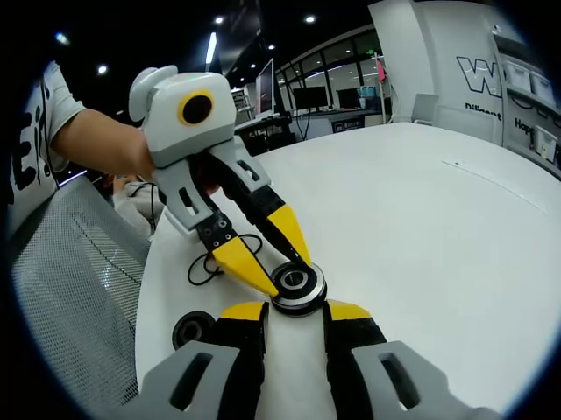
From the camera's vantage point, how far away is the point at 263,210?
129 millimetres

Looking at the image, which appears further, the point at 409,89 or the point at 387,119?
the point at 387,119

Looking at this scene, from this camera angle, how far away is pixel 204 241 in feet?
0.36

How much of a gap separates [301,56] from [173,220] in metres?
5.05

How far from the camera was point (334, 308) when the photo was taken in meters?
0.09

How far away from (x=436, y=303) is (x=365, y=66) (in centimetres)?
390.1

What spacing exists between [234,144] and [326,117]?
2.00 m

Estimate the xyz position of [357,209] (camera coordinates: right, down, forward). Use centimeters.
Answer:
(8.1, -0.6, 21.1)

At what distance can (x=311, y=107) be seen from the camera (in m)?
2.33

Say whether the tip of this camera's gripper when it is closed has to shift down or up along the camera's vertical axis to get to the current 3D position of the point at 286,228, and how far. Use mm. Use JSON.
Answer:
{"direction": "up", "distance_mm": 52}

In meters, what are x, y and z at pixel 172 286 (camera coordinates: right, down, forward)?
(-0.126, 0.077, 0.160)

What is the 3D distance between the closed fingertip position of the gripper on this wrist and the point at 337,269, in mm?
44

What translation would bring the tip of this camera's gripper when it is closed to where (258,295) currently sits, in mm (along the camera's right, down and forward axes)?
(-29, 3, 13)

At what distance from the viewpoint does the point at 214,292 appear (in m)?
0.15

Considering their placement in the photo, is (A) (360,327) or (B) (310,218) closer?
(A) (360,327)

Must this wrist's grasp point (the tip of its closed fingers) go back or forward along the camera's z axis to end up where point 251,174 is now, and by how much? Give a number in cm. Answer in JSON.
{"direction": "forward", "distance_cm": 1.9}

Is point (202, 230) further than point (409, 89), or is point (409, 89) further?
point (409, 89)

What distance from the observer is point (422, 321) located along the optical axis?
0.275 ft

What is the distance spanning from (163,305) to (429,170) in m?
0.44

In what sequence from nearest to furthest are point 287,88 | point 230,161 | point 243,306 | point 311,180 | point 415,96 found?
point 243,306, point 230,161, point 311,180, point 415,96, point 287,88

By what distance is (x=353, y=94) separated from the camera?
8.184 ft

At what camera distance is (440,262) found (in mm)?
116

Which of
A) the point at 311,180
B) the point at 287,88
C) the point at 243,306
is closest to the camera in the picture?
the point at 243,306

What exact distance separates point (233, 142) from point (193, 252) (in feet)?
0.47

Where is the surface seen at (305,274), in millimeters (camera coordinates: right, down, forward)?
(11, 41, 123)

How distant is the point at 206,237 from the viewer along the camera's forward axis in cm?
11.0

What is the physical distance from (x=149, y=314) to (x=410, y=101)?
2648mm
